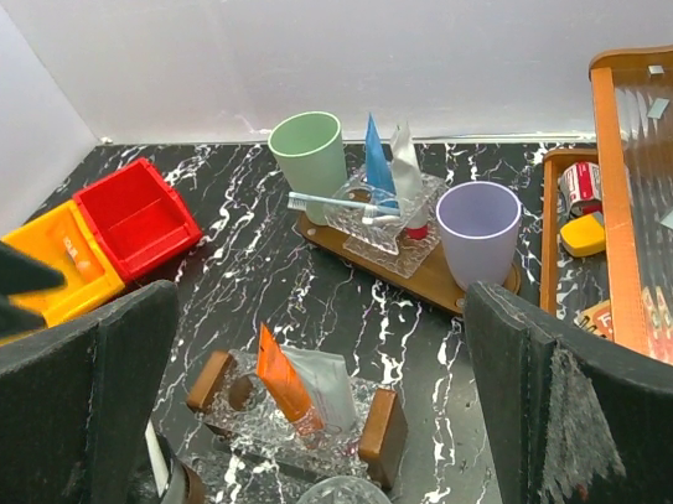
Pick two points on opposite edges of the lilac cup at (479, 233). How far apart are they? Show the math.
Physical span ≈ 7.0 cm
Opposite edges: (442, 241), (518, 226)
Span in the image = √((518 - 442)² + (241 - 226)²) = 77 px
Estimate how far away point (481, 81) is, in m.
0.714
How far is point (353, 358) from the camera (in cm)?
52.9
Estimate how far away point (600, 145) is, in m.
0.445
